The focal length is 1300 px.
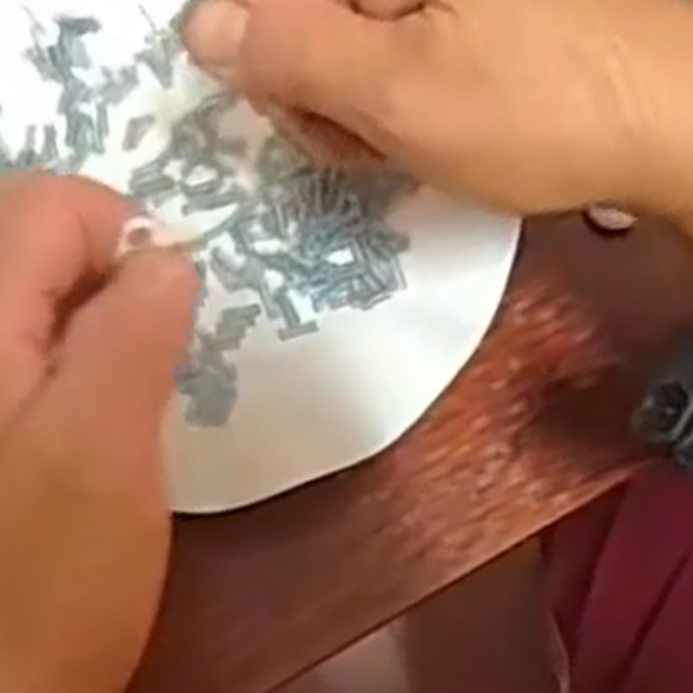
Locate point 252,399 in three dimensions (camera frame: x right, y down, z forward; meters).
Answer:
(-0.026, 0.015, 0.352)

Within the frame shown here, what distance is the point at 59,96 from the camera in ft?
1.267

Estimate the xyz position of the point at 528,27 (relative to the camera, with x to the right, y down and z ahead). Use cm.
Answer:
(3.6, -6.3, 26.5)

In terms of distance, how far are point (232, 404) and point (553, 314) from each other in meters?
0.098

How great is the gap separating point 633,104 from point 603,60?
0.010 metres

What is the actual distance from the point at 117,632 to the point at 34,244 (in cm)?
7.8

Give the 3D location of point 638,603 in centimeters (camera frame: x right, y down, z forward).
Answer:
(10.5, 9.3, 47.7)

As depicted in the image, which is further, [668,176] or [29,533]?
[668,176]

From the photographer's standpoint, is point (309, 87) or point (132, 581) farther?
point (309, 87)

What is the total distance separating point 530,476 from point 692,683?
14.8 centimetres

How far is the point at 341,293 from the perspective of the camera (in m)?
0.368

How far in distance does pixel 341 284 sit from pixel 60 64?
0.356 ft

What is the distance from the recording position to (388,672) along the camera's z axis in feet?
2.860

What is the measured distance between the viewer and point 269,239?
0.376 meters

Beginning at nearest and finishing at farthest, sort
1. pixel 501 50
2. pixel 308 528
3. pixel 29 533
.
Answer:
pixel 29 533 < pixel 501 50 < pixel 308 528

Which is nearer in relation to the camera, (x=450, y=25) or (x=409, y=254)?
(x=450, y=25)

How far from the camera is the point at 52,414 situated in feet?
0.788

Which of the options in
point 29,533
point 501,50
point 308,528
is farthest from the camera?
point 308,528

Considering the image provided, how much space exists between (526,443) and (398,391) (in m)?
0.045

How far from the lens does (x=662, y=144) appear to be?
267 millimetres

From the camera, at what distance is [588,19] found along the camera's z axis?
0.266 m

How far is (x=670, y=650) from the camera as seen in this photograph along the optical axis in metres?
0.472

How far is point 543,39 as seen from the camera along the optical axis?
0.265 metres
